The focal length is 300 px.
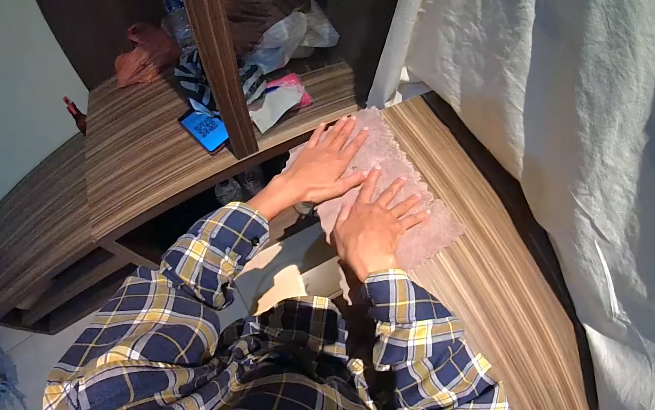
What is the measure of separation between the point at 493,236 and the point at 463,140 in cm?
18.4

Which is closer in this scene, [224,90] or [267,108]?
[224,90]

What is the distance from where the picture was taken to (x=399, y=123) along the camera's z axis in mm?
490

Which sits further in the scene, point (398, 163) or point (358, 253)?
point (398, 163)

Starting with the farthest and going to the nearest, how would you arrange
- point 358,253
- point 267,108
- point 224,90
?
point 267,108 → point 224,90 → point 358,253

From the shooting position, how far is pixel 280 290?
43.66 inches

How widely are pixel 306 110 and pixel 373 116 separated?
0.238m

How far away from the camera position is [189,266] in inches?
12.12

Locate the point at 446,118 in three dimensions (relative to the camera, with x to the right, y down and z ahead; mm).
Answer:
(217, -160, 500)

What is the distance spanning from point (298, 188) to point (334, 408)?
10.89 inches

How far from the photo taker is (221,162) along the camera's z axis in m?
0.626

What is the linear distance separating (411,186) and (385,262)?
0.558 ft

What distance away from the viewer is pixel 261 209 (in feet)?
1.220

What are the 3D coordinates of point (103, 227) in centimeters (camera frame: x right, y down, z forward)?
(-53.1, 4.8, 55.8)

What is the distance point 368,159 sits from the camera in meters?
0.464

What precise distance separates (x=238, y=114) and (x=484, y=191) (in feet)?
1.445

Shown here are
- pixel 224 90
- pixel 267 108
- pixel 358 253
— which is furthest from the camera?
pixel 267 108

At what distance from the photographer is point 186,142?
635 millimetres

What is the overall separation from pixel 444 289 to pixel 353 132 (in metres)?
0.281

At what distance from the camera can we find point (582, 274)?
0.971 ft

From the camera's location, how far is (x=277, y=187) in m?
0.385

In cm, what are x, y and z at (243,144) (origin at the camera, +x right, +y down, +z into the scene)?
(-16.9, -12.2, 57.6)

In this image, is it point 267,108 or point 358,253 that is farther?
point 267,108
